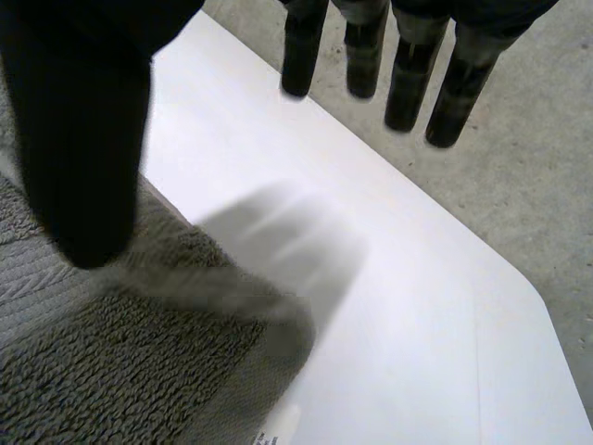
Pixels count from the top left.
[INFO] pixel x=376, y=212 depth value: 37 centimetres
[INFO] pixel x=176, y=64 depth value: 37 centimetres
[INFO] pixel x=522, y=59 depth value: 45 centimetres
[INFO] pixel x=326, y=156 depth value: 41 centimetres
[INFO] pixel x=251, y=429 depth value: 14 centimetres
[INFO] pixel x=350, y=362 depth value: 19 centimetres
